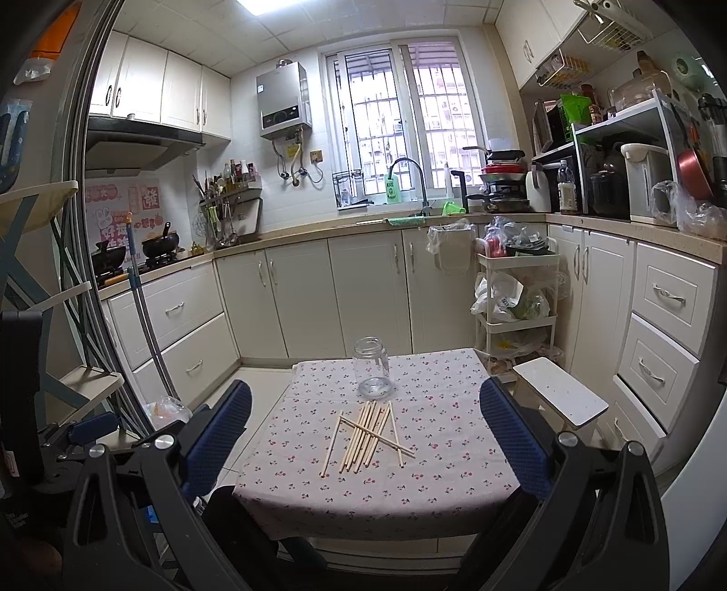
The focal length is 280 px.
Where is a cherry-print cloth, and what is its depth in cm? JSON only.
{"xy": [445, 491], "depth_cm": 35.8}
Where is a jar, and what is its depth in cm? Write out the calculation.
Location: (369, 352)
Opposite edges: (354, 371), (388, 365)
Size in pixels = √((388 - 354)² + (371 - 365)²) = 35 px
Real size ≈ 8.4 cm
Depth = focal length × real size / size in pixels = 280 × 8.4 / 35 = 67.2 cm
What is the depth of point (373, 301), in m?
1.480
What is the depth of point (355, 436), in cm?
52.5
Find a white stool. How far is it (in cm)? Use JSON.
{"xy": [544, 384], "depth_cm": 79.9}
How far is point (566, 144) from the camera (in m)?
0.960
